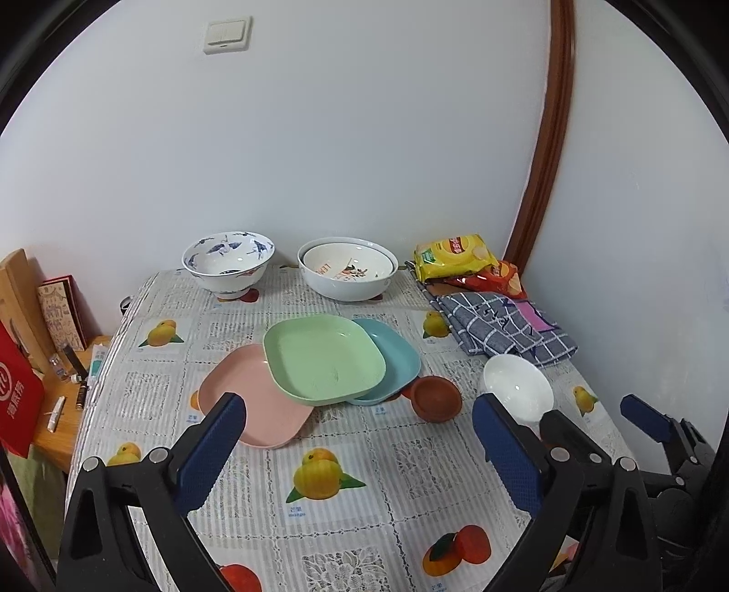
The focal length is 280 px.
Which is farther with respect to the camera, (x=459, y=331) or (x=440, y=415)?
(x=459, y=331)

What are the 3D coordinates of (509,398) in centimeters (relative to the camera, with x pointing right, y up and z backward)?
(23.8, -12.9, -39.0)

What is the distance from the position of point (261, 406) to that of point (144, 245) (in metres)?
0.490

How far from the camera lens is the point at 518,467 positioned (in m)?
0.069

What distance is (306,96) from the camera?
414mm

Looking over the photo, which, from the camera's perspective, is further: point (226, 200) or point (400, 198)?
point (400, 198)

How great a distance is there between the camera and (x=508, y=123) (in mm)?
513

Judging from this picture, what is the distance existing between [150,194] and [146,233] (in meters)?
0.091

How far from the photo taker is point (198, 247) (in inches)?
19.03

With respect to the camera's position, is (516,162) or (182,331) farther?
(516,162)

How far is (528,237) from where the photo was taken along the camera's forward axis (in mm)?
691

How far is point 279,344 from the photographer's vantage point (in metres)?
0.363

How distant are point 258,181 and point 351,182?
19.5cm

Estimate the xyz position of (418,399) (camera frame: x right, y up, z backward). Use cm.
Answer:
(7.8, -10.9, -35.4)

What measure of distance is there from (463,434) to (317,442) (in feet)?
0.625

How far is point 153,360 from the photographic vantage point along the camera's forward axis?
34.3cm

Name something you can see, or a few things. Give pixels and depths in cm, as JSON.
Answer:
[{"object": "green square plate", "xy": [322, 360], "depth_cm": 36.3}, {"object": "white bowl", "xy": [517, 387], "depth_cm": 38.0}, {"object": "teal plate", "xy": [397, 360], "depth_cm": 41.5}, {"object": "pink plate", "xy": [251, 405], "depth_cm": 32.3}, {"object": "blue-patterned bowl", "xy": [228, 265], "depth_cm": 53.3}, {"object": "small brown dish", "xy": [436, 399], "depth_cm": 36.7}]

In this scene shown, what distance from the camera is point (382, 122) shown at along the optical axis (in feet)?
1.578
